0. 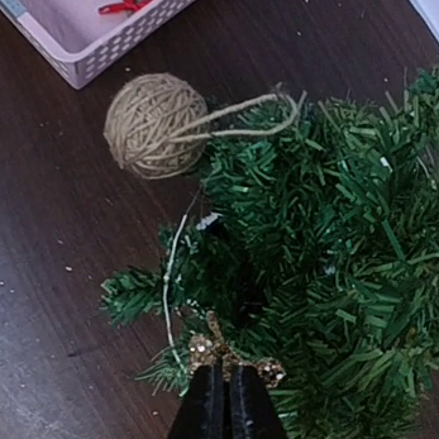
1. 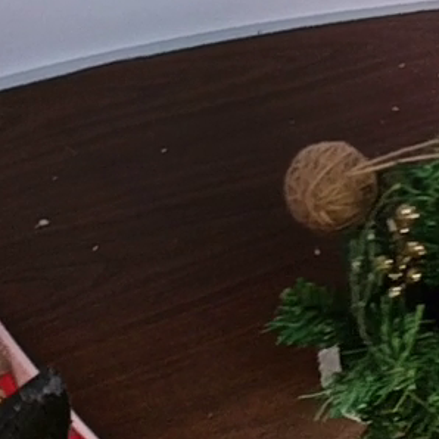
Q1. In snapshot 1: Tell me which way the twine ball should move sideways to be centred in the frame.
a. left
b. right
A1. a

